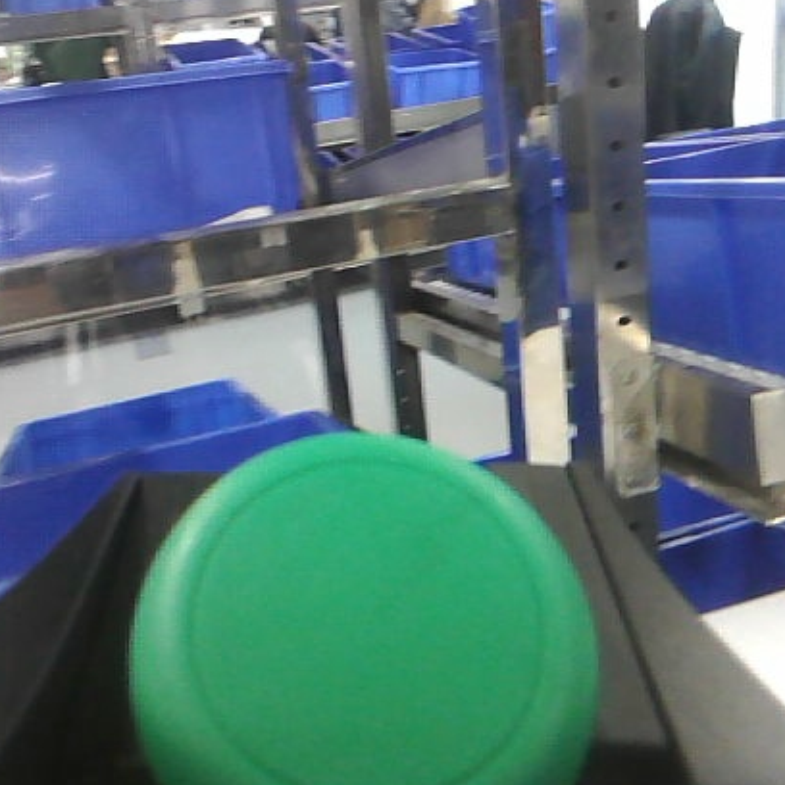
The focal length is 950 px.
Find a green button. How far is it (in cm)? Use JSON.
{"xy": [364, 622], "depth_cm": 7.6}
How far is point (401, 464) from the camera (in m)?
0.086
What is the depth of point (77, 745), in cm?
8.2
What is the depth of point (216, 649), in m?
0.075
